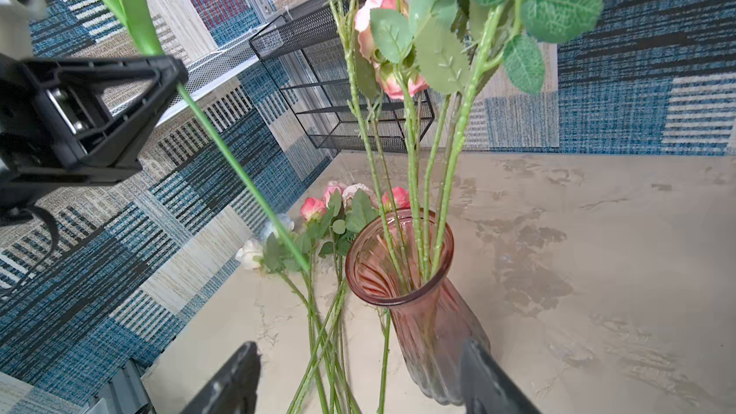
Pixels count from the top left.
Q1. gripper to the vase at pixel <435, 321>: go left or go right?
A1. The vase at pixel <435, 321>? right.

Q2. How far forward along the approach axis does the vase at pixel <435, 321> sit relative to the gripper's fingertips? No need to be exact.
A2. 5in.

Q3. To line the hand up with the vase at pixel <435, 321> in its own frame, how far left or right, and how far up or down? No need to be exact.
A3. Move 3in to the right and 5in down.

